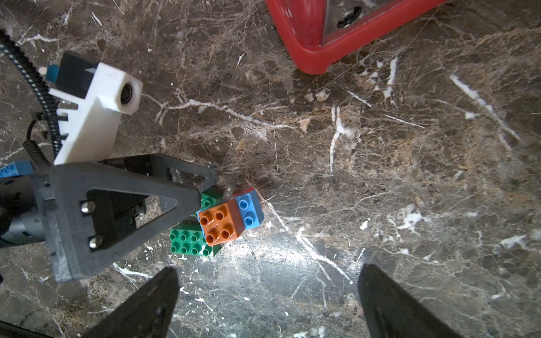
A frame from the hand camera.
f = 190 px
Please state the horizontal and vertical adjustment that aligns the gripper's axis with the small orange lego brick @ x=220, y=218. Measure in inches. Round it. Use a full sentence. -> Move the gripper 2 inches to the left and 1 inch down.
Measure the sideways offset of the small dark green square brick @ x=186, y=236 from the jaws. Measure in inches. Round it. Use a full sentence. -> The TCP must translate sideways to align with the small dark green square brick @ x=186, y=236, by 4 inches to the left.
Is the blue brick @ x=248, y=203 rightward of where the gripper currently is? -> no
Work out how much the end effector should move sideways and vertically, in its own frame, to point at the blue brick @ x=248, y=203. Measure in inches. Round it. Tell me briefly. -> Shift 1 inch to the left and 1 inch down.
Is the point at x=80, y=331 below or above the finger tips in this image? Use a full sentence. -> The point at x=80, y=331 appears below the finger tips in the image.
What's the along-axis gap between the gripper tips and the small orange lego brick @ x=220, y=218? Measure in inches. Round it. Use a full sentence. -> Counting only the direction the gripper points, the small orange lego brick @ x=220, y=218 is ahead of the jaw tips by 3 inches.
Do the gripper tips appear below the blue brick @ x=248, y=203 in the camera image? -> Yes.
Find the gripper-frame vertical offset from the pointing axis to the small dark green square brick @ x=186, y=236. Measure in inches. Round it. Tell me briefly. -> The gripper should go 4 inches down.
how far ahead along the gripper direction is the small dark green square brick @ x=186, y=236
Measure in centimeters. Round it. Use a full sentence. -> The small dark green square brick @ x=186, y=236 lies ahead of the gripper tips, along the gripper axis, by 12 centimeters.
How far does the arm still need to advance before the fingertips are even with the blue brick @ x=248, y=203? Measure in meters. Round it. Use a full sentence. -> Ignoring sideways offset, the blue brick @ x=248, y=203 is ahead of the fingertips along the tool axis by 0.09 meters.
